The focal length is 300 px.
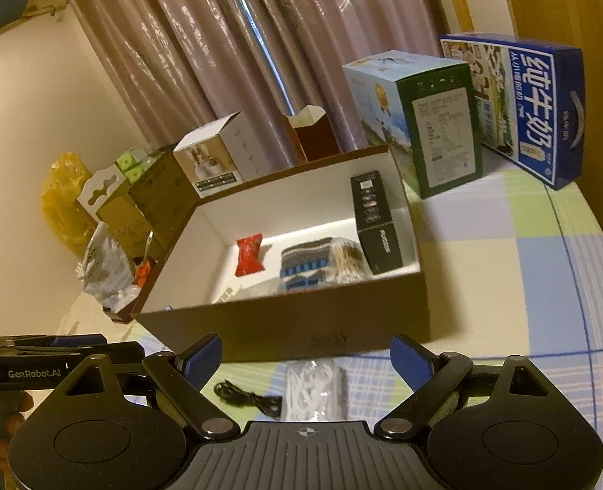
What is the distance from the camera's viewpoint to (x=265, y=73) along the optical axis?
1.286m

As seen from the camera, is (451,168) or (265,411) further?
(451,168)

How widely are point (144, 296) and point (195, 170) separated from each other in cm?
35.4

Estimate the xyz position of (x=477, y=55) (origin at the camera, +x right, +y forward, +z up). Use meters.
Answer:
(0.296, 0.381, 0.332)

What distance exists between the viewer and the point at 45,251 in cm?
123.2

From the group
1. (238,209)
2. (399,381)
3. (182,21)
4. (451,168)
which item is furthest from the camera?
(182,21)

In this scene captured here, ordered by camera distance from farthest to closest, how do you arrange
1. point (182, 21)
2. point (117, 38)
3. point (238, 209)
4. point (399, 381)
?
point (117, 38)
point (182, 21)
point (238, 209)
point (399, 381)

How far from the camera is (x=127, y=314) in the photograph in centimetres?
101.5

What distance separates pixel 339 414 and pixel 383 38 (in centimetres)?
137.2

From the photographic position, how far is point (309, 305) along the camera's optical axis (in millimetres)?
267

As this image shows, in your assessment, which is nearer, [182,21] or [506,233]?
[506,233]

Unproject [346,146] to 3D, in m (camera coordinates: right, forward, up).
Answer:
(0.232, 1.509, 0.513)

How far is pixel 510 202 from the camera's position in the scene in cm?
38.5

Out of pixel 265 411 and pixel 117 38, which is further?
pixel 117 38

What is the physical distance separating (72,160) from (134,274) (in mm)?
794

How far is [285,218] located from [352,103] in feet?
3.509

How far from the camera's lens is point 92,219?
1.246 m

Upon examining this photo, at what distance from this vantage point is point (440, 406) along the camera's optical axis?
0.198 ft

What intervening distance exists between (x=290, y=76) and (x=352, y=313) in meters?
1.325

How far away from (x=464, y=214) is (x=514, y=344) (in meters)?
0.218

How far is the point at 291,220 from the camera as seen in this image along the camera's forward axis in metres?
0.512

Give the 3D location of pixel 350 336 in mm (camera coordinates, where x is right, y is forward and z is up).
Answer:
(50, 298, -93)

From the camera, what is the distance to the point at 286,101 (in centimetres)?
138.5
